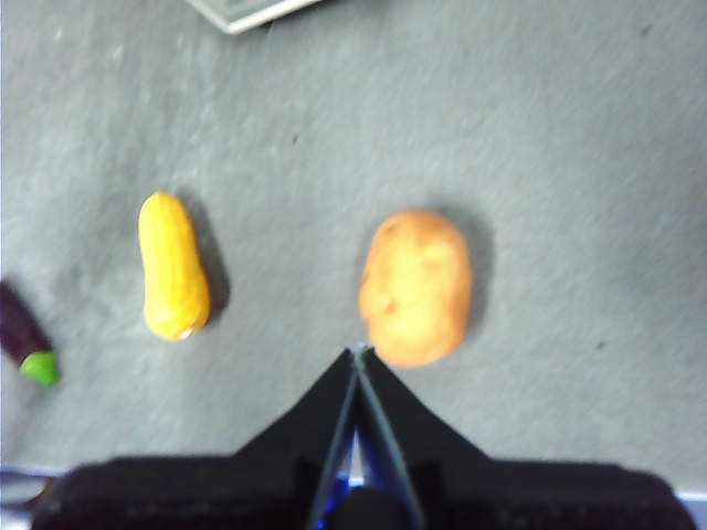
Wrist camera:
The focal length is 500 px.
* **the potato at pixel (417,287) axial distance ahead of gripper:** 126 mm
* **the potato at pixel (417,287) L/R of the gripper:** right
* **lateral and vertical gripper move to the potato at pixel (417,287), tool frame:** 29 mm to the right, then 35 mm down
